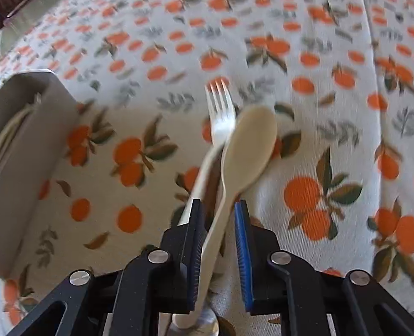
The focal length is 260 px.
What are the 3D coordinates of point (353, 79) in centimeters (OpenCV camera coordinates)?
(13.2, -7.7, 19.4)

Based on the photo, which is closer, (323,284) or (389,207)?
(323,284)

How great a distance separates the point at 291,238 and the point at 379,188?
0.07 m

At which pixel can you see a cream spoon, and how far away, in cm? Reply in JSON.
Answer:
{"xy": [245, 148], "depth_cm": 16.9}

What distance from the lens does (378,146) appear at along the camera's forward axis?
0.532 ft

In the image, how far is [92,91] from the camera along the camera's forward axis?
25.3 cm

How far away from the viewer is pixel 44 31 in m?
0.40

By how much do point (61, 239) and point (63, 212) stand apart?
2.3 centimetres

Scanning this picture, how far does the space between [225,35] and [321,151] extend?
169 mm

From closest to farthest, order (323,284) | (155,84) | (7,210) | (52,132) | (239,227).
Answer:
1. (323,284)
2. (239,227)
3. (7,210)
4. (52,132)
5. (155,84)

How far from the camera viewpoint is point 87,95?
252mm

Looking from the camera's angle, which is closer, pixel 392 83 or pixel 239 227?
pixel 239 227

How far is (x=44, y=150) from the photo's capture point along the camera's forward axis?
20.0cm

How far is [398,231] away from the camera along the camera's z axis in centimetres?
13.2

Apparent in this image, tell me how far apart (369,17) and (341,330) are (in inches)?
13.47

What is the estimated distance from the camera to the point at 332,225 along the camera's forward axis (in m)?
0.15

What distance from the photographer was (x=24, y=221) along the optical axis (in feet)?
0.61

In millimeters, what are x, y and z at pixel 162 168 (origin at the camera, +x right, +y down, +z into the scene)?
(-33, 1, 191)
